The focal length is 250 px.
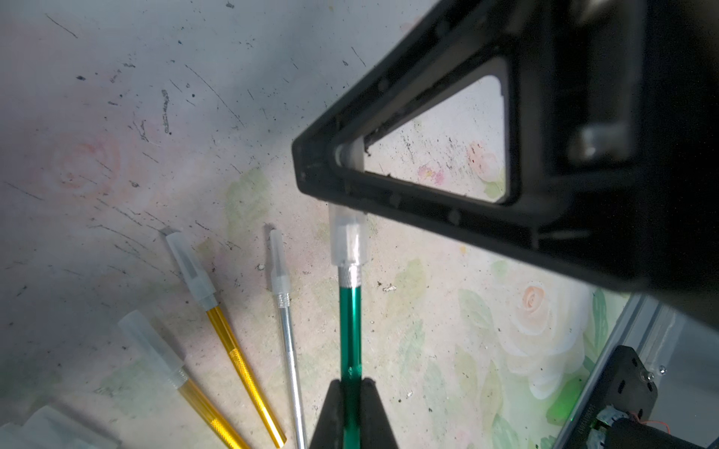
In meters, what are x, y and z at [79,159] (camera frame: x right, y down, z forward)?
(-0.153, -0.042, 0.141)

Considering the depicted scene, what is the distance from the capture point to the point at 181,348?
149 mm

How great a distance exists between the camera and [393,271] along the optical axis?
7.89 inches

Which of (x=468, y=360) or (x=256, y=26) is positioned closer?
(x=256, y=26)

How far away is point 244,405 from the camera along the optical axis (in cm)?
15.7

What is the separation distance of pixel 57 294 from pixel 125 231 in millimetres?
42

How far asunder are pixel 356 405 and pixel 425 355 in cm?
13.5

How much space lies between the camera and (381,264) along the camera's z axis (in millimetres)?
197

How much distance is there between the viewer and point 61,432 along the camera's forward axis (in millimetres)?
127

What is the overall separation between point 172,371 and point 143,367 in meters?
0.015

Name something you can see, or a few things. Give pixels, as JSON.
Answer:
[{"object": "cap", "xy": [347, 241]}]

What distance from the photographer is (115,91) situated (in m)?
0.150

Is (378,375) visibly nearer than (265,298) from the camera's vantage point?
No

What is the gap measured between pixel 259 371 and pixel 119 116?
168 mm

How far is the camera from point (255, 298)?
16.5 centimetres

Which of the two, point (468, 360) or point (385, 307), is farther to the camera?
point (468, 360)

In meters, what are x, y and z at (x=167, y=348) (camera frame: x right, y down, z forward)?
(-0.105, 0.058, 0.143)

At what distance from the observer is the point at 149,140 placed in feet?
0.503
